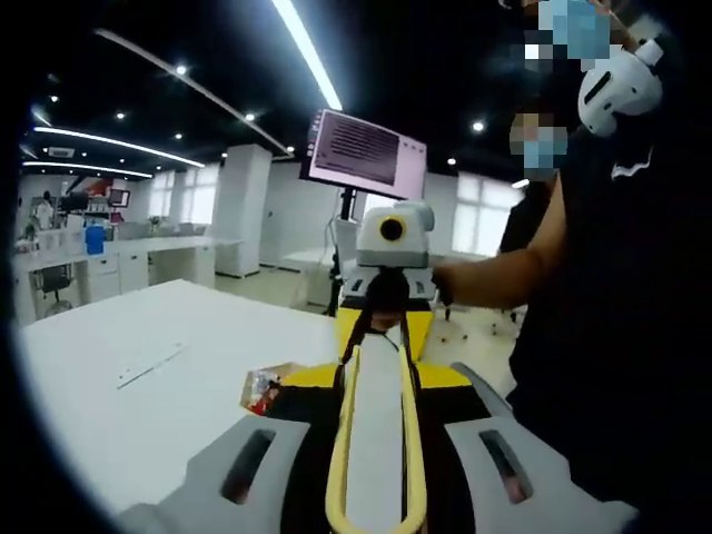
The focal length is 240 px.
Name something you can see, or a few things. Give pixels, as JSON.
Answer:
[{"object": "white table", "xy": [134, 412]}]

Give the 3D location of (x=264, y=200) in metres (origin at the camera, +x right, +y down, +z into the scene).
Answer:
(-2.279, -1.308, 4.416)

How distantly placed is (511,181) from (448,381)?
19.076 feet

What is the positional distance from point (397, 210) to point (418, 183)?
950mm

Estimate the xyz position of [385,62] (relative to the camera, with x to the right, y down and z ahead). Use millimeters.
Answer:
(132, -2213, 1890)

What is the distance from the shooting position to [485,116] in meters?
2.603

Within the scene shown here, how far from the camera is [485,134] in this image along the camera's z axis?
3.087 m

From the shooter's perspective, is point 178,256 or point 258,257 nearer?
point 178,256

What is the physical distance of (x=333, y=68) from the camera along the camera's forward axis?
6.585 feet

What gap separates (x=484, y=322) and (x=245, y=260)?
14.302ft

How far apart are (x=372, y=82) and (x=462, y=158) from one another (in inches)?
101.36

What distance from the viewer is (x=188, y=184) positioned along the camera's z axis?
440.5cm

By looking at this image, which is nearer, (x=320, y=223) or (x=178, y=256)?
(x=178, y=256)

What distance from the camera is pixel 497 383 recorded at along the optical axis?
1635mm

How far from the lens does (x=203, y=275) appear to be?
2.598m

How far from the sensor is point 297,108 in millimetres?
2885

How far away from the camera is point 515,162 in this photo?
373.7 centimetres

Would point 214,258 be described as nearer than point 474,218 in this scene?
Yes
